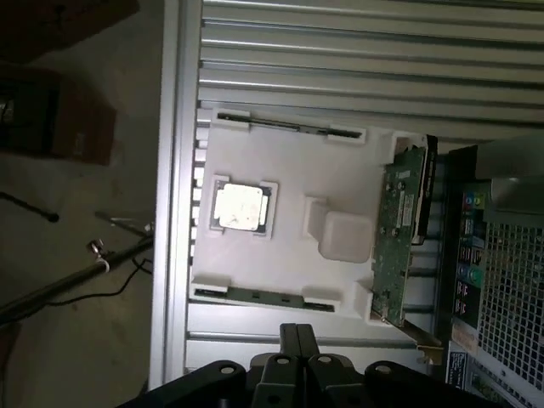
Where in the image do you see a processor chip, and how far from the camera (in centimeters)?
(241, 207), 32.2 centimeters

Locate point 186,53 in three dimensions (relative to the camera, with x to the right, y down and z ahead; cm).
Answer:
(-8.5, -15.6, 33.4)

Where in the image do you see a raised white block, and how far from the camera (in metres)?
[343,236], 0.194 metres

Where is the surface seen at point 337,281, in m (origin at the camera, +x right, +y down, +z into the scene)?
(0.068, 0.075, 0.340)

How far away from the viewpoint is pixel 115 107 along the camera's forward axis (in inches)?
46.71

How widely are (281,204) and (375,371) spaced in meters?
0.24

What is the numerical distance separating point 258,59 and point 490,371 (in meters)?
0.35

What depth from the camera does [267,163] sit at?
1.092 feet

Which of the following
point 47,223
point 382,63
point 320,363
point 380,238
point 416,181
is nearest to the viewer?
point 320,363

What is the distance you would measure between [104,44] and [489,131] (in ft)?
4.18

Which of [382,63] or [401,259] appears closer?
[401,259]

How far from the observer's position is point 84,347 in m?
1.24

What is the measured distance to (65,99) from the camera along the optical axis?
89.1 centimetres

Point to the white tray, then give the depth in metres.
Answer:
(290,169), 0.333 metres

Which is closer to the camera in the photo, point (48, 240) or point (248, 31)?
point (248, 31)

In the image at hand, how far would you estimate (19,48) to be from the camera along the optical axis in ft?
3.73

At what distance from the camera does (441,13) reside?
33.5cm

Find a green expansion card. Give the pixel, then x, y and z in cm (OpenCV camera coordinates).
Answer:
(405, 229), at (10.9, 1.7, 27.3)

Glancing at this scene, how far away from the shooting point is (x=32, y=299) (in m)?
0.35

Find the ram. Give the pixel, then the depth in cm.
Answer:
[264, 295], 33.1 cm

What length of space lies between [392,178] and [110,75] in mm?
1196

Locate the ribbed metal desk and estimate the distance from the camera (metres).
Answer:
(358, 51), 0.337 metres

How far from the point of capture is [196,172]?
1.114 feet
